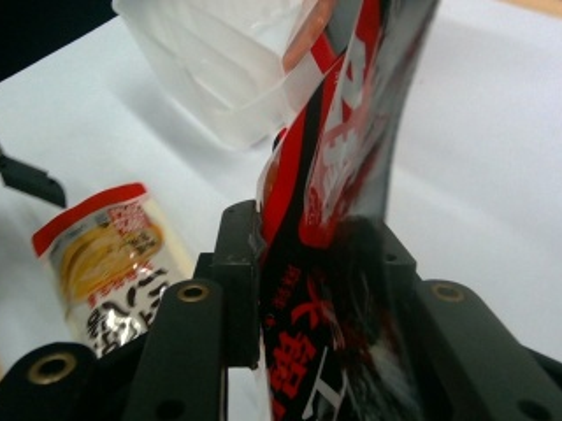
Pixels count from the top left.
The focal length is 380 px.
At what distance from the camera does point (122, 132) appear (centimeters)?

Roughly 34.1 cm from the viewpoint.

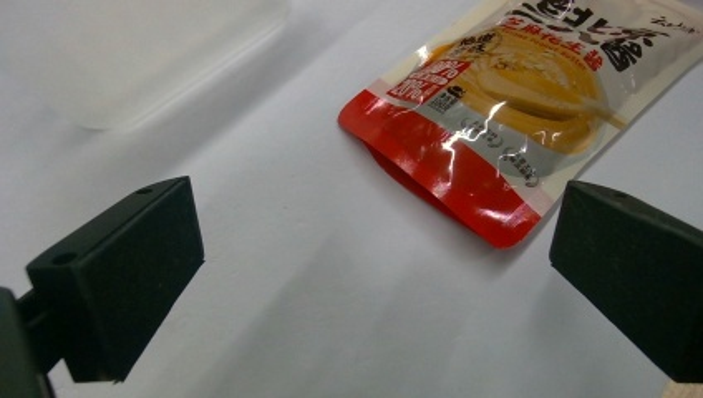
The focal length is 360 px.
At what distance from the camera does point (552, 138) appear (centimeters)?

Roughly 13.1 cm from the viewpoint.

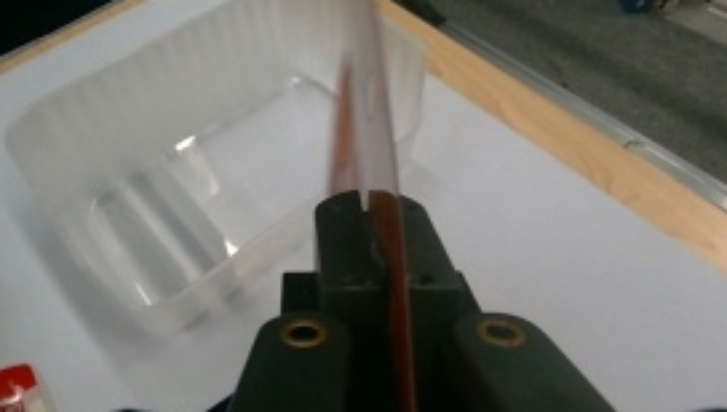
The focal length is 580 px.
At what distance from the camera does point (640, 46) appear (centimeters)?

Roughly 147.2 cm from the viewpoint.

